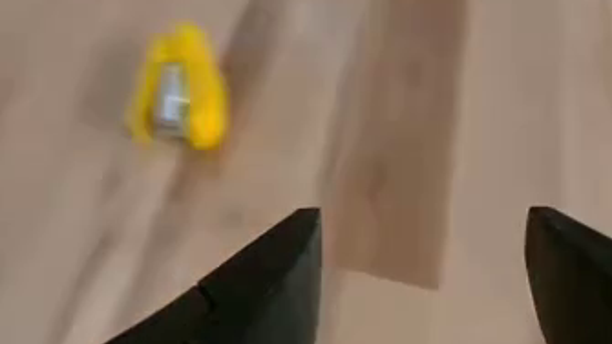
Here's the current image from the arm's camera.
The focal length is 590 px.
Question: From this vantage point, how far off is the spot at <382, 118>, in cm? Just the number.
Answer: 21.2

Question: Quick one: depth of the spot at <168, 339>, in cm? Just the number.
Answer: 6.5

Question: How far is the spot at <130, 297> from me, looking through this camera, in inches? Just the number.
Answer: 6.7

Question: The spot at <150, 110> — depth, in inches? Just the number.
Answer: 7.5

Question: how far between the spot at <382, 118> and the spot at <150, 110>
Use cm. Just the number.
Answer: 7.8

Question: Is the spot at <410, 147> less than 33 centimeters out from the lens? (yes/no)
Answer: Yes

